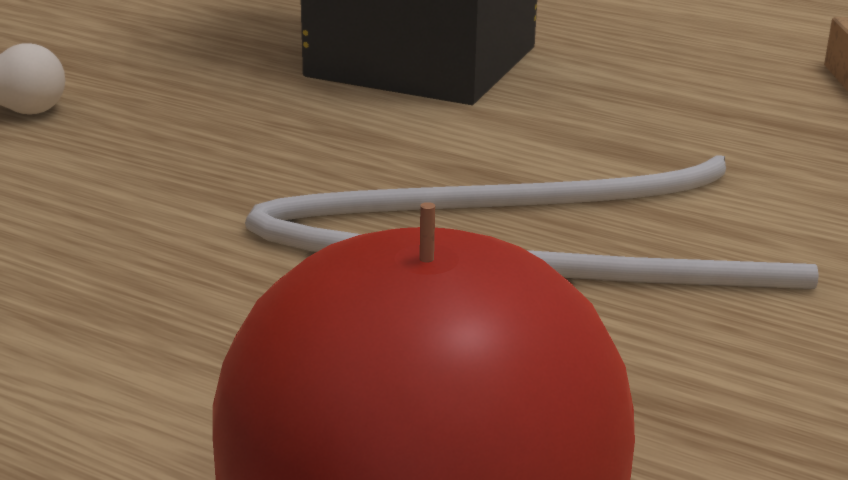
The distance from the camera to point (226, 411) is 9 inches.
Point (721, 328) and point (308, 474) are 7 inches apart.
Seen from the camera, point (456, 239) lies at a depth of 9 inches.
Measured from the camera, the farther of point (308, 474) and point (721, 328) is point (721, 328).
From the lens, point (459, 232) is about 9 inches away.
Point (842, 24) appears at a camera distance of 20 inches.
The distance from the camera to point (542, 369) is 8 inches.
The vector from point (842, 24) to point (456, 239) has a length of 13 inches.
